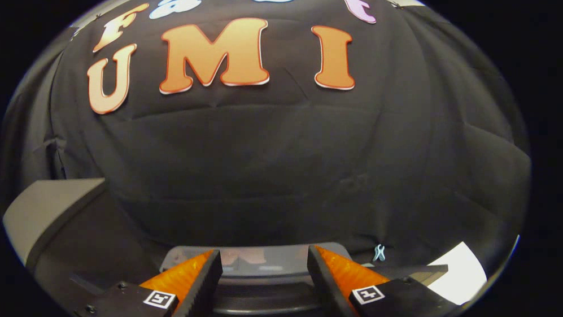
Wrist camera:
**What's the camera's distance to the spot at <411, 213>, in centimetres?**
90.3 centimetres from the camera.

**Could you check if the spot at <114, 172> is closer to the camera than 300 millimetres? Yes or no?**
no

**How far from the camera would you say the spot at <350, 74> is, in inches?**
Its depth is about 23.6 inches.

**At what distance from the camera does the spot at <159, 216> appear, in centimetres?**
About 66.3 centimetres from the camera.

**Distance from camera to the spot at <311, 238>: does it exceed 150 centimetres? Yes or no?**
no

